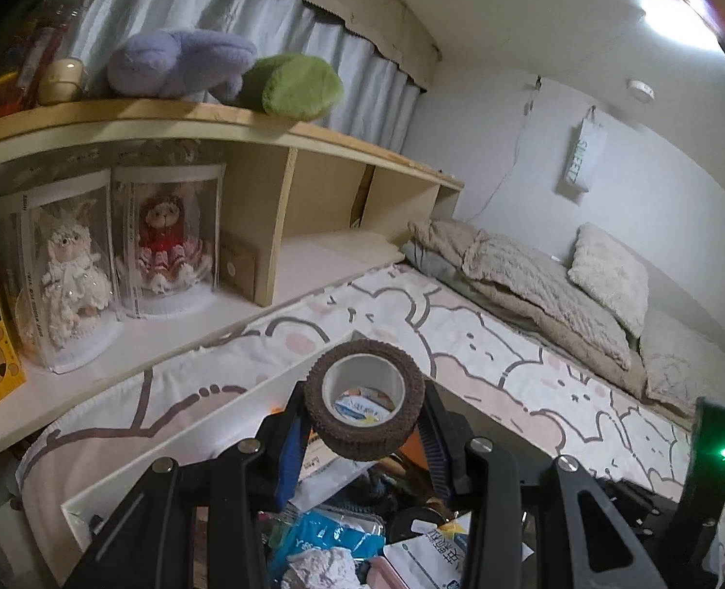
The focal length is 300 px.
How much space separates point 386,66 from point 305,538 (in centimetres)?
121.4

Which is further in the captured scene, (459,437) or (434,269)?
(434,269)

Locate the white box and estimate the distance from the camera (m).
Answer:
(181, 447), 0.143 m

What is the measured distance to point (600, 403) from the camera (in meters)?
0.539

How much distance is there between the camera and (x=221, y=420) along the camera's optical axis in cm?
17.3

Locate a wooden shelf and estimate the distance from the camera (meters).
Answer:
[278, 141], 0.325 meters

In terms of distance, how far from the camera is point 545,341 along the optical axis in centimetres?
74.6

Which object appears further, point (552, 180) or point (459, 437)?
point (552, 180)

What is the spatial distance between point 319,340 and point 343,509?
297mm

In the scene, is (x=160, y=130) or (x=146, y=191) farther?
(x=146, y=191)

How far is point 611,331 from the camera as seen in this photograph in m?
0.707

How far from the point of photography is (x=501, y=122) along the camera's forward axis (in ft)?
3.372

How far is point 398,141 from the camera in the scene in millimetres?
1189

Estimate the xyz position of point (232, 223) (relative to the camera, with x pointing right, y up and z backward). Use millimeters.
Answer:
(-201, 113, -422)

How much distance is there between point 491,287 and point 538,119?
82.6 cm

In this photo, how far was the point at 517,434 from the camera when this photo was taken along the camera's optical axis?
24.2 centimetres

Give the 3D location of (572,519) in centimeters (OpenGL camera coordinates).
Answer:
(4.7, -4.9, -3.9)

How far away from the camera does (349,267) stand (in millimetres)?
701

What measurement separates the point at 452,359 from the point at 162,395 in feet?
1.618
